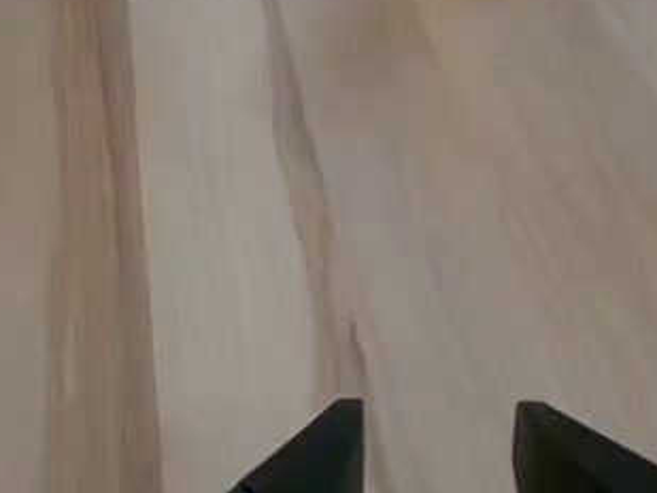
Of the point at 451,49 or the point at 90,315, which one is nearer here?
the point at 90,315

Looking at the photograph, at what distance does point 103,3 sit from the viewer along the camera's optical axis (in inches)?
8.44

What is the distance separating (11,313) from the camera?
6.08 inches

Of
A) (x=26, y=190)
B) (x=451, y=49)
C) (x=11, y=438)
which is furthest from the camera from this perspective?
(x=451, y=49)

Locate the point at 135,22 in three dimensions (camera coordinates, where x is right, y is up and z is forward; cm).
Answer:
(-5.6, 6.5, 21.1)

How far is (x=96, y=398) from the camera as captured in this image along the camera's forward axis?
0.473ft

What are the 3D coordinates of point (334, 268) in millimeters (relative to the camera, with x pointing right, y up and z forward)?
(2, -6, 167)

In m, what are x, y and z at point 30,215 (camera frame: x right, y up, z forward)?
(-0.070, 0.007, 0.169)

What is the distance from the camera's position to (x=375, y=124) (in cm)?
19.5

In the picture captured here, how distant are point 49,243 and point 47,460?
0.05m

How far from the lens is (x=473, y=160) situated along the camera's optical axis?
0.19 meters

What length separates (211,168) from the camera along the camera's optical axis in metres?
0.18

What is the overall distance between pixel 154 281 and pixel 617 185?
126 mm

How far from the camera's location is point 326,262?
16.8 cm

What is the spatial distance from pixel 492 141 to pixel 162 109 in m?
0.09

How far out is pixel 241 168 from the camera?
0.18m

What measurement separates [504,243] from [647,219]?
0.04 m

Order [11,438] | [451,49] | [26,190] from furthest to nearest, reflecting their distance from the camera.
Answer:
[451,49] → [26,190] → [11,438]

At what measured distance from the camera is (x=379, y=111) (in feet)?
0.65

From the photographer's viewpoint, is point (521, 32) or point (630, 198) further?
point (521, 32)

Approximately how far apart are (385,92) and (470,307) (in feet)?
0.24

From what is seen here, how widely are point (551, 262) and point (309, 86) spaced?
85 mm

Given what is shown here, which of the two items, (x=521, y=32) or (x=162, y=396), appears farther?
(x=521, y=32)
